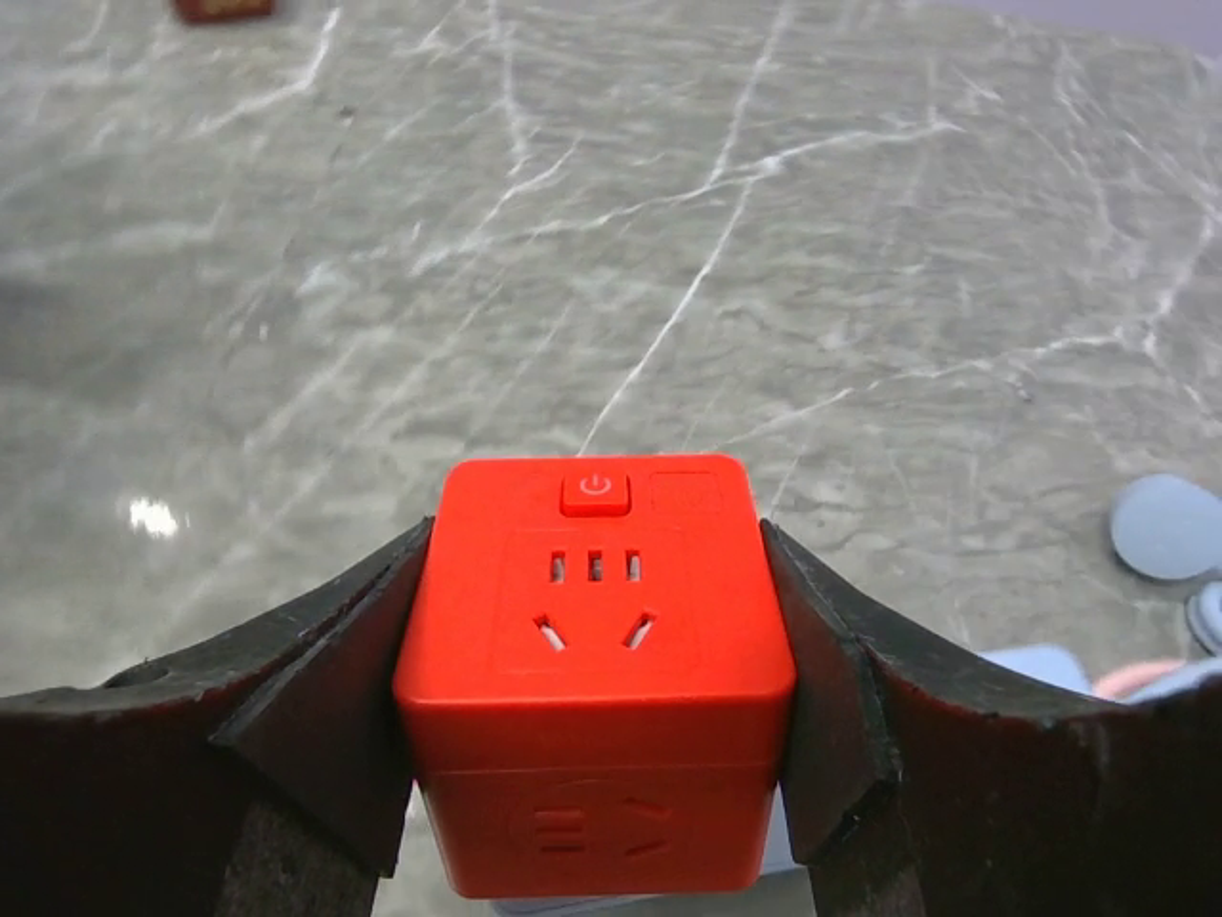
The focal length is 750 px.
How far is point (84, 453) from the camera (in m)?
0.26
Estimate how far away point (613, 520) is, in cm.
13.4
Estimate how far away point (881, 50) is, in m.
0.53
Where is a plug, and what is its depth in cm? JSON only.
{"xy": [596, 660], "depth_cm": 11.0}
